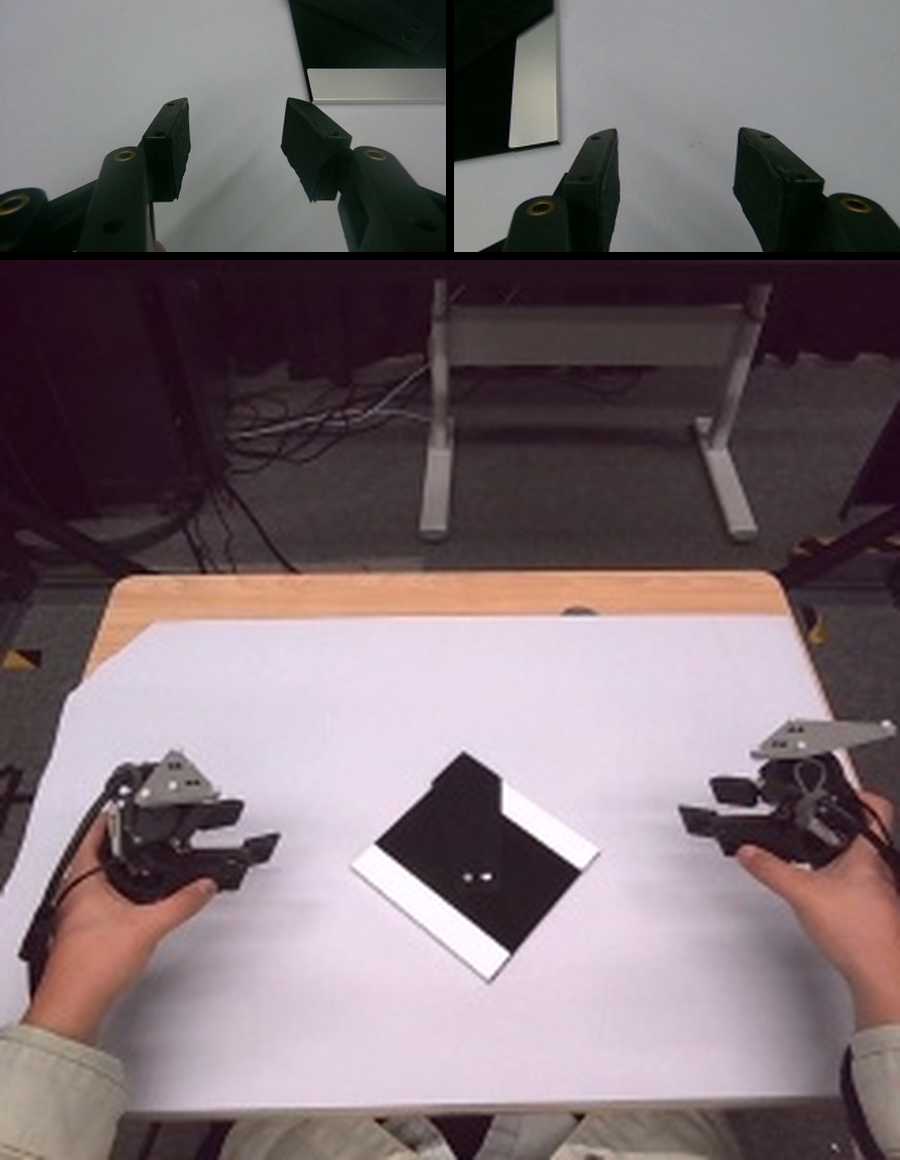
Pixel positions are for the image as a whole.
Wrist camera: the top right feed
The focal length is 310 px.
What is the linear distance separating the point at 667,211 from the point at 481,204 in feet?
0.33

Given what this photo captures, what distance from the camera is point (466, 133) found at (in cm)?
17.8

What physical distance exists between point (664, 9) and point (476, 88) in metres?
0.15

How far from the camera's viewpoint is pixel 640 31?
8.90 inches

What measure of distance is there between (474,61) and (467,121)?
0.05m

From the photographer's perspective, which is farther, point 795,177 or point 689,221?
point 689,221

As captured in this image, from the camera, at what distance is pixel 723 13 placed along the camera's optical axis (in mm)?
237

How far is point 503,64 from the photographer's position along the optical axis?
20.6 cm

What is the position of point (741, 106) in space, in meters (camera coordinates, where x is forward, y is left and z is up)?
(0.195, -0.039, 0.012)

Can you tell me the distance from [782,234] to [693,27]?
18.3 cm

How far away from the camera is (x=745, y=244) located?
155 millimetres

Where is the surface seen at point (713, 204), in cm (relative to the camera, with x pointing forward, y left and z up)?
(16.4, -1.9, -4.2)

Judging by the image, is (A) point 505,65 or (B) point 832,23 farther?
(B) point 832,23

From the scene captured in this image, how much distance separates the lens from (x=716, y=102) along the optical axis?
19.6cm

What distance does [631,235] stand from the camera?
0.15m

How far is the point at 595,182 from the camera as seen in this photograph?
0.226ft
